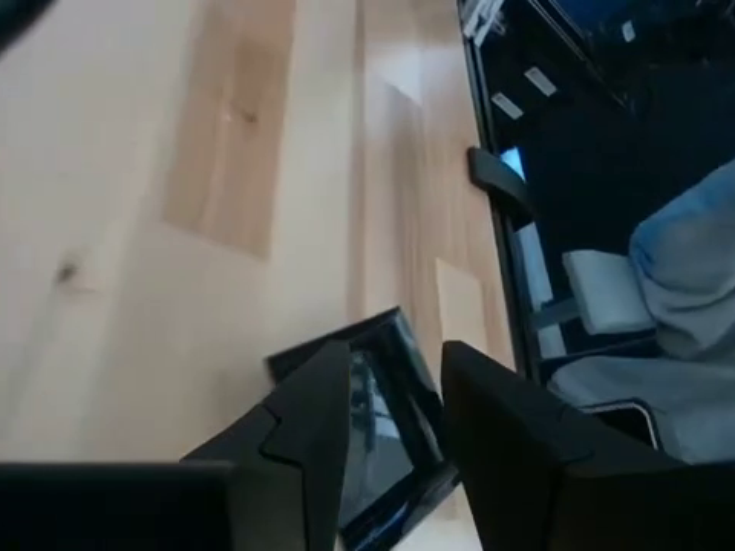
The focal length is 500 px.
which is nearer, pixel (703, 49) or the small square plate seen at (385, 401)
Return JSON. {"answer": "small square plate seen at (385, 401)"}
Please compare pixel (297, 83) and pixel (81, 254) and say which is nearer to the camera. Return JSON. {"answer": "pixel (81, 254)"}
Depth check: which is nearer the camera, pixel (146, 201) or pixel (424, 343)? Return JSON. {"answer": "pixel (146, 201)"}
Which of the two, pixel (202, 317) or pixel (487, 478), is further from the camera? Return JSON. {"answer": "pixel (202, 317)"}
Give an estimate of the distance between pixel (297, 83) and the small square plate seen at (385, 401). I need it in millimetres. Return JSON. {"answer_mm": 142}
